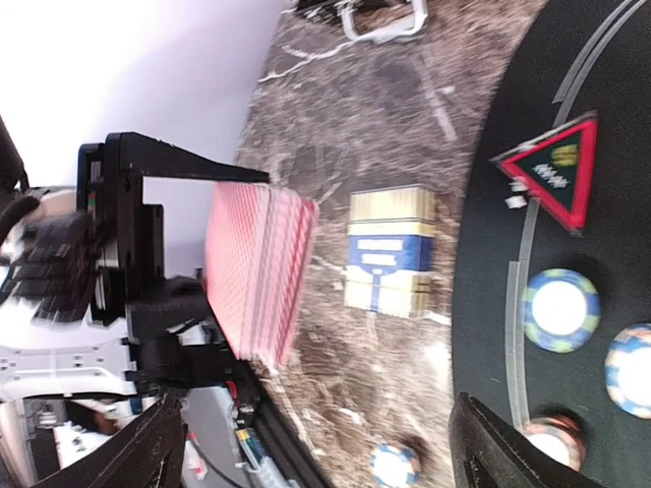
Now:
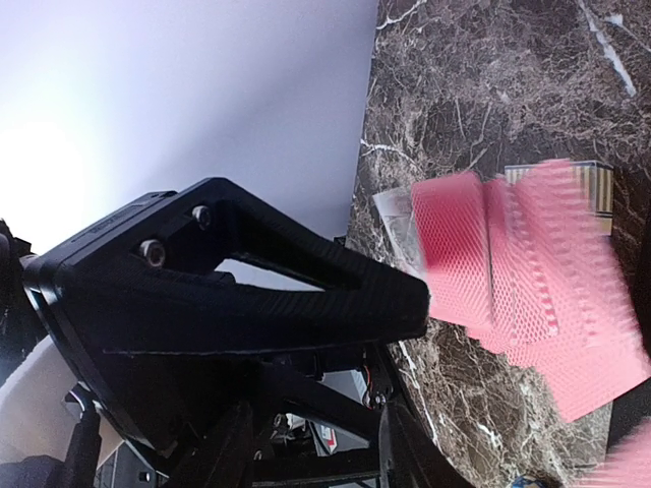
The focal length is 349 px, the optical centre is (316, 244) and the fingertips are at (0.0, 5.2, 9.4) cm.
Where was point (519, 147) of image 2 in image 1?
[364, 181]
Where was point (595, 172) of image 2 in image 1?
[416, 191]
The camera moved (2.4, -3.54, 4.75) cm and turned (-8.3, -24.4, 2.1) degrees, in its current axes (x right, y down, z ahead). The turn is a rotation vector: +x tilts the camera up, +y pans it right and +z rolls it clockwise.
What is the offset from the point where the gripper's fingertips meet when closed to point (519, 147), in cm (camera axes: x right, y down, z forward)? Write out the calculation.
In image 1: (364, 181)
Lens distortion: too large to triangulate
Depth by eye: about 19.1 cm
Right of the camera: about 12.9 cm
Down from the camera: about -6.2 cm
From the fingertips = (right, down, depth) - fingertips = (12.9, -6.2, 19.1) - (0.0, 5.2, 9.4) = (12.9, -11.4, 9.7) cm
Between the fingers? no
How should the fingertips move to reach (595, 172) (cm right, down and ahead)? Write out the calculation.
In image 1: (416, 191)
Lens distortion: too large to triangulate
Depth by eye: about 12.4 cm
Right of the camera: about 13.0 cm
Down from the camera: about -3.4 cm
From the fingertips = (right, down, depth) - fingertips = (13.0, -3.4, 12.4) - (0.0, 5.2, 9.4) = (13.0, -8.6, 3.0) cm
Between the fingers? no
